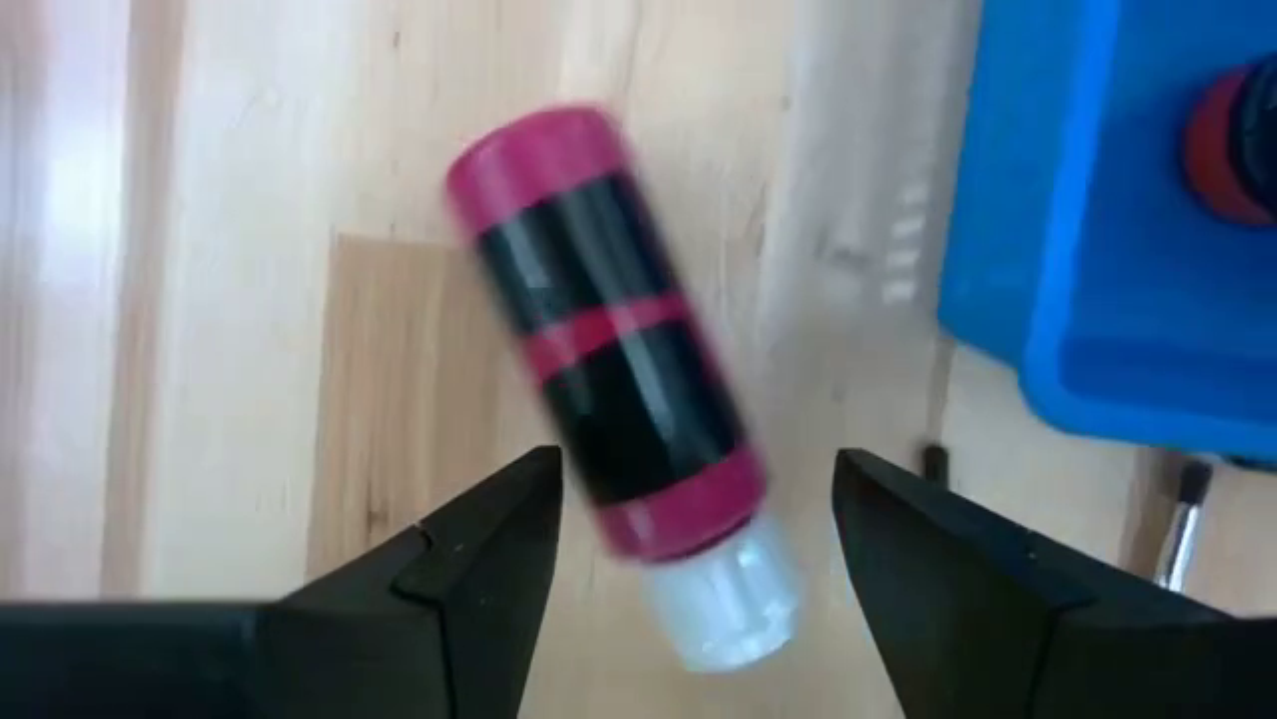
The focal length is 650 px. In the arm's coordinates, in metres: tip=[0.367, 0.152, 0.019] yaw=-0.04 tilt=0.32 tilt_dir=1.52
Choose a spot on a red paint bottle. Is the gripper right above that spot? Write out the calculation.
Red paint bottle: at (607, 360)
Spot straight below the gripper: (702, 474)
Offset right in the picture ~ -0.016 m
Offset up in the picture ~ 0.019 m
Picture right, in the arm's axes = (cos(yaw), sin(yaw)) = (cos(-0.04), sin(-0.04)) = (0.999, -0.040)
Picture up, in the arm's axes = (-sin(yaw), cos(yaw)) = (0.040, 0.999)
Move = offset right * picture right + offset up * picture up = -0.016 * (0.999, -0.040) + 0.019 * (0.040, 0.999) = (-0.015, 0.020) m
New position = tip + move = (0.367, 0.152) + (-0.015, 0.020) = (0.352, 0.172) m
Length of the move = sqrt((-0.015)**2 + 0.020**2) = 0.025 m
Lined up (within 0.02 m)? 0.025 >= 0.02, so no
